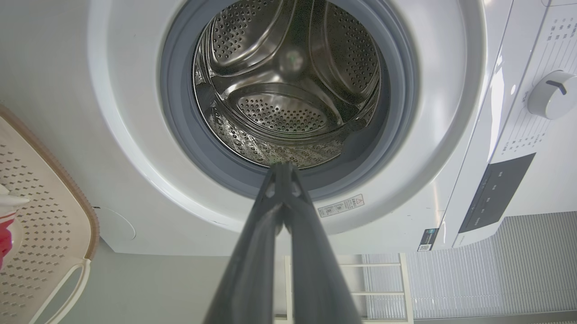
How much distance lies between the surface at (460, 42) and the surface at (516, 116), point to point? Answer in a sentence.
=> They're about 135 mm apart.
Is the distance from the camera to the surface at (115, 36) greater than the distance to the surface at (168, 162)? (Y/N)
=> N
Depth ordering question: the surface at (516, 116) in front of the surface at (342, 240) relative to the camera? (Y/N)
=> Y
